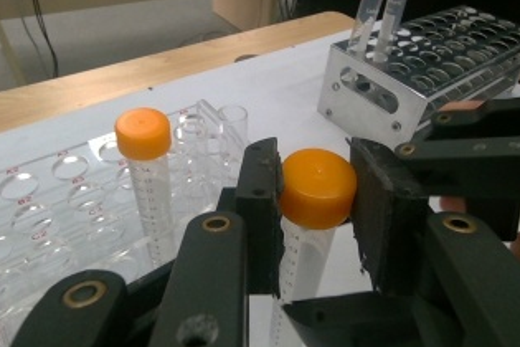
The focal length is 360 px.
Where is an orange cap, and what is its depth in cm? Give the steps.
Position in the image: (142, 126)
Edge pixels: (116, 133), (169, 133)
Size in pixels = 169 - 116 = 53 px
Actual size ≈ 1.9 cm
Distance from the camera = focal length · actual size / size in pixels = 360 · 1.9 / 53 = 12.9 cm
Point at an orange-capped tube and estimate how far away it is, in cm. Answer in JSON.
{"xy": [317, 195], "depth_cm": 8.8}
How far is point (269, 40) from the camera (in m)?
0.530
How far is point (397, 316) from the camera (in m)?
0.087
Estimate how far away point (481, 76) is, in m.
0.330
